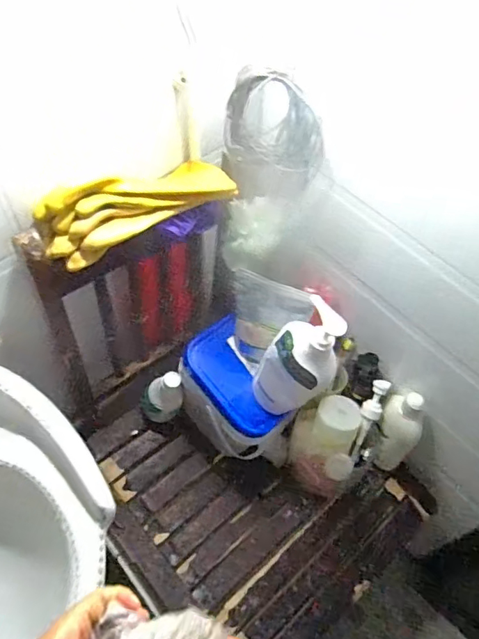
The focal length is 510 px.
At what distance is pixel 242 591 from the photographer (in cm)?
84.4

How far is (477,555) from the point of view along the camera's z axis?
0.90 metres

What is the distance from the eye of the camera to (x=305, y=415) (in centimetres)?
94.1

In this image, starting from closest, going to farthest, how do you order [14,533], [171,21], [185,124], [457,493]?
[171,21], [185,124], [14,533], [457,493]

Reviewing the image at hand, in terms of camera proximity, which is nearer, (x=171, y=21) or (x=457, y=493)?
(x=171, y=21)

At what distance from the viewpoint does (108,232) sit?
63.3 cm

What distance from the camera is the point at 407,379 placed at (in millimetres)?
940

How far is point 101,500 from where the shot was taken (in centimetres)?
61.5

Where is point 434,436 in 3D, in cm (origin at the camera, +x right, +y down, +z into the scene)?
(36.1, 21.6, 94.4)

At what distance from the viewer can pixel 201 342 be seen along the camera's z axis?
864mm

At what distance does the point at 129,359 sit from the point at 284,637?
1.704ft

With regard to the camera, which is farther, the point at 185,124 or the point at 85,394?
the point at 85,394

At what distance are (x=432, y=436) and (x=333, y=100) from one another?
620mm

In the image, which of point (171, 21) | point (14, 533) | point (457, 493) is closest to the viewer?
point (171, 21)

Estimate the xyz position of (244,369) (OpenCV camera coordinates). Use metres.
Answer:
(0.008, 0.084, 0.864)

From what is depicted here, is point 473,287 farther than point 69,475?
Yes

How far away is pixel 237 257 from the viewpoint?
785 mm

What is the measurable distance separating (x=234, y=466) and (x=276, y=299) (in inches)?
13.82

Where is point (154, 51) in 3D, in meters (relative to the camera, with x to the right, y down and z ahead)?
(-0.106, -0.332, 0.630)

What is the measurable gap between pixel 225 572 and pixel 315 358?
438 millimetres

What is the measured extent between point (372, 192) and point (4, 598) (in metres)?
0.84

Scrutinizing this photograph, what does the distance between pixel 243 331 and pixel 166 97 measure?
364 millimetres

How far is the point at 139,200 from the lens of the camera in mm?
642
